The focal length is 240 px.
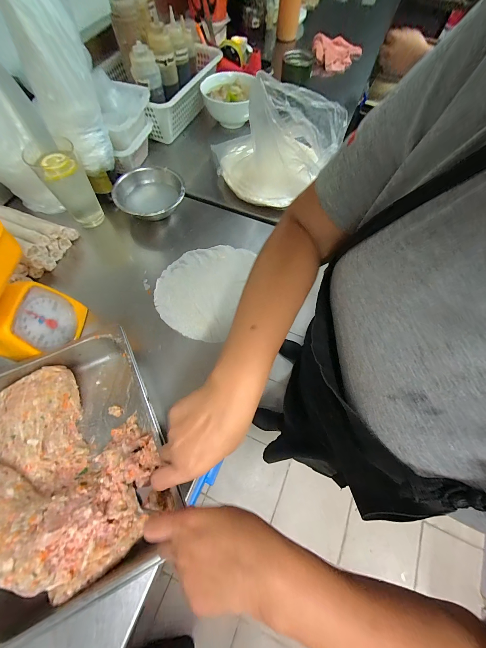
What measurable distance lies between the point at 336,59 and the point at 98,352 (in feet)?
4.073

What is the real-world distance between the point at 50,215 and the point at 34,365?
1.276 feet

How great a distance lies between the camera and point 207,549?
19.6cm

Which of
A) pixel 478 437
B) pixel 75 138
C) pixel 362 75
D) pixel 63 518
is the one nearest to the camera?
pixel 478 437

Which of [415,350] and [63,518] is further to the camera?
[63,518]

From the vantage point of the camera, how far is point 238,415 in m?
0.230

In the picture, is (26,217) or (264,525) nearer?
(264,525)

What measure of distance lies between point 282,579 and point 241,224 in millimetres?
588

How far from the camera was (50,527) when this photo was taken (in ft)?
0.820

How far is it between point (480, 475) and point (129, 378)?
0.434 m

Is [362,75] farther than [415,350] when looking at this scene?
Yes

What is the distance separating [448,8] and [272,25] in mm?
1317

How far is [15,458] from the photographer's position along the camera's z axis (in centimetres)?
30.2

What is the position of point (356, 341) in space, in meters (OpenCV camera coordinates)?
(0.106, 0.018, 0.225)

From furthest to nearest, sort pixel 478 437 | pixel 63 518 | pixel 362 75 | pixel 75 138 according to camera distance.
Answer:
1. pixel 362 75
2. pixel 75 138
3. pixel 63 518
4. pixel 478 437

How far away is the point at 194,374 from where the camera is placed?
1.438 feet

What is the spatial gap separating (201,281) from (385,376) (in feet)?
1.250

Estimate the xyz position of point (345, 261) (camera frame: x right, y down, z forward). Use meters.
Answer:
(0.103, -0.061, 0.247)

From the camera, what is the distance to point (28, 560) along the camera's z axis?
0.753ft

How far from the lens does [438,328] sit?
16.9 centimetres

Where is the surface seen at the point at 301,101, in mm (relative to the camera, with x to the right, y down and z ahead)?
(113, -436, 497)

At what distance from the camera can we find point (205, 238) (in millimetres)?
543

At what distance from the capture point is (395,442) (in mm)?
182
